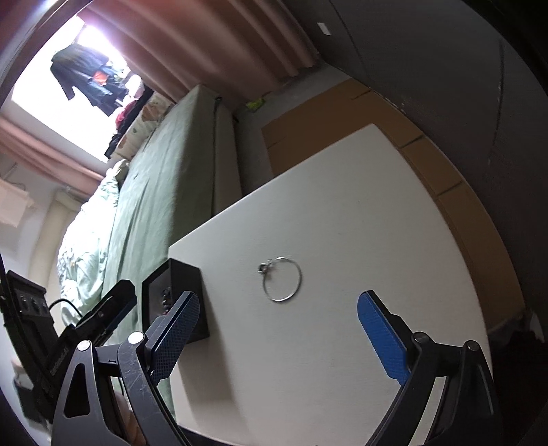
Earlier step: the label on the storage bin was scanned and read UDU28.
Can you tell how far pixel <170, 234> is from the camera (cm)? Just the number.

45.6

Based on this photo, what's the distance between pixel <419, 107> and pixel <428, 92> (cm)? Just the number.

12.1

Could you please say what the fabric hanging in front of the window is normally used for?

Blocking light and giving privacy

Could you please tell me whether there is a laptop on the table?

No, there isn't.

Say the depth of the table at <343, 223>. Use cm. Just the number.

21.4

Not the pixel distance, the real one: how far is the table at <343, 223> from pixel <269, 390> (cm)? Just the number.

19.9

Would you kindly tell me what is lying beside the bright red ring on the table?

The ring on the table is actually silver-coloured rather than red, and a small clump is attached at its edge.

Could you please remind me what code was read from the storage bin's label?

UDU28

